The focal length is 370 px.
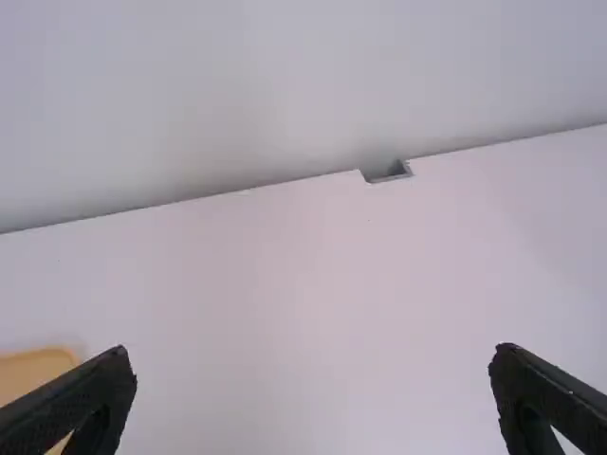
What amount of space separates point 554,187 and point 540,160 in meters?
0.052

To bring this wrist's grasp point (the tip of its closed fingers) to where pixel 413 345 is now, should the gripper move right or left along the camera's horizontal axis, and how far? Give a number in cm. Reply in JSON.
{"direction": "right", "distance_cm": 9.5}

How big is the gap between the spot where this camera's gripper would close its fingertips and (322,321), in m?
0.269

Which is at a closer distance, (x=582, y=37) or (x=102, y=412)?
(x=102, y=412)

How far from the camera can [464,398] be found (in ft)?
1.043

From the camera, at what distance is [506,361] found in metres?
0.088

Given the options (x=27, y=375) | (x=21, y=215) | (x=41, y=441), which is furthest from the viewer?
(x=21, y=215)

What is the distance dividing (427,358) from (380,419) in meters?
0.070

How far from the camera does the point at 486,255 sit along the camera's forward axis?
0.412 metres

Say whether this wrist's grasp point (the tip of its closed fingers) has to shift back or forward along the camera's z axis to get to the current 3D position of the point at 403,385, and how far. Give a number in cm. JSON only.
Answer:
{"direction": "forward", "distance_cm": 22.8}

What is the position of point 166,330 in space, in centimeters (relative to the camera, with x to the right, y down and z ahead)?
(-13.7, 9.4, 34.8)

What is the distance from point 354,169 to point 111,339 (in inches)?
14.14

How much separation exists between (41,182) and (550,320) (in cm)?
55.7

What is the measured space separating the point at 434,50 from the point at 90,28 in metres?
0.341

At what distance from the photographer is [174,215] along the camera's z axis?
1.430ft

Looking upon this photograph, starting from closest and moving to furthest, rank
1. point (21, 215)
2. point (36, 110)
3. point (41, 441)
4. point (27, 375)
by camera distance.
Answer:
1. point (41, 441)
2. point (27, 375)
3. point (36, 110)
4. point (21, 215)

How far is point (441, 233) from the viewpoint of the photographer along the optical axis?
1.409ft

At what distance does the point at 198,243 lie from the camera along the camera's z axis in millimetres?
412

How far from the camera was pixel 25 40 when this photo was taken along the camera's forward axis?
30.1cm

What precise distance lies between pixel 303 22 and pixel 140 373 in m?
0.355

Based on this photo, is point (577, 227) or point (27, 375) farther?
point (577, 227)

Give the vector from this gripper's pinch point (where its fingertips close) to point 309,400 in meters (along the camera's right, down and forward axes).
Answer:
(-0.002, 0.110, 0.219)

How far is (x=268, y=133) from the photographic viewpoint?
439mm

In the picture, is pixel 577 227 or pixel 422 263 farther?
pixel 577 227

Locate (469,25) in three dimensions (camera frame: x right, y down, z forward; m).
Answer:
(0.171, -0.224, 0.399)

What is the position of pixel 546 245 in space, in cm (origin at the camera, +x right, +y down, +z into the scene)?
(27.1, 1.6, 42.3)

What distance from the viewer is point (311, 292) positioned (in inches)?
14.87
